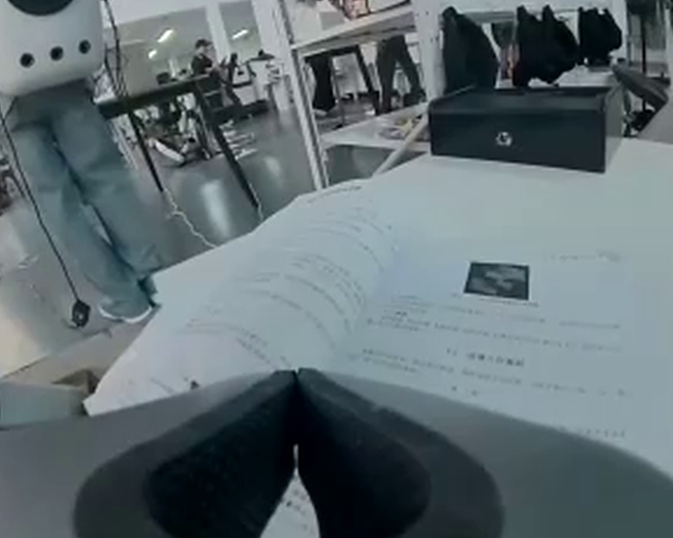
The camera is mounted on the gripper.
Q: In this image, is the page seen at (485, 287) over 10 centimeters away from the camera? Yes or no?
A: yes
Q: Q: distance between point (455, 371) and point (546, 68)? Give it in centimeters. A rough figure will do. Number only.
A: 116
